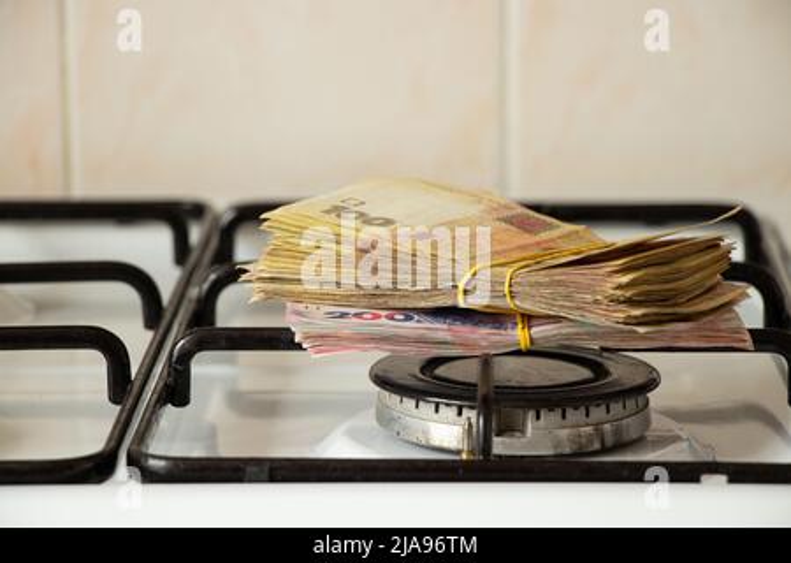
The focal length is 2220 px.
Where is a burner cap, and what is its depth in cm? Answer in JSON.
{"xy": [522, 400], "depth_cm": 64.0}
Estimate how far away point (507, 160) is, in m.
0.920
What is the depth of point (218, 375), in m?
0.754
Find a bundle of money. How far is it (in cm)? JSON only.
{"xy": [482, 257], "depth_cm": 70.1}
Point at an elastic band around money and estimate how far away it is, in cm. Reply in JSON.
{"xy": [512, 273], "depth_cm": 68.9}
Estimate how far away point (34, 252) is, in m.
0.900
